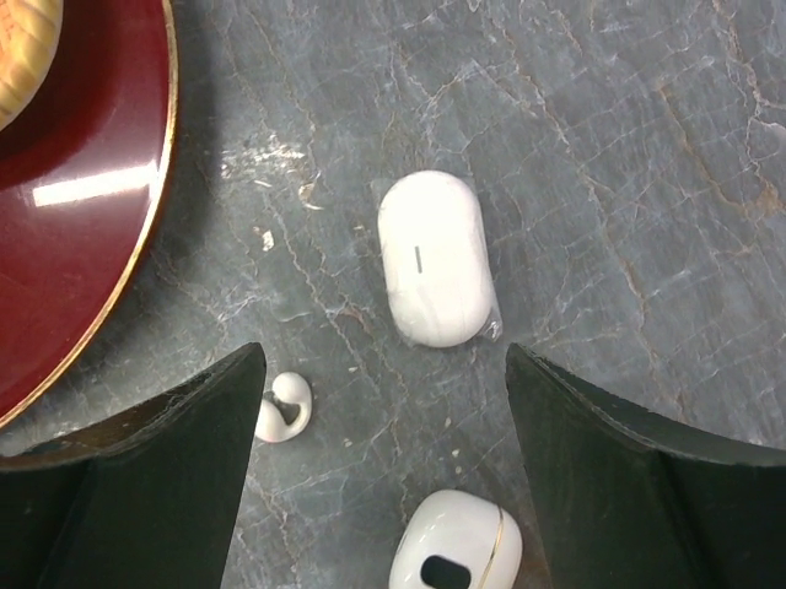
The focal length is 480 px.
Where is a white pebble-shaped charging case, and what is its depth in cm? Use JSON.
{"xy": [432, 239], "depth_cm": 17.4}
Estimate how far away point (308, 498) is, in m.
0.196
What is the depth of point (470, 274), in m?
0.174
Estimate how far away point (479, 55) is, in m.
0.200
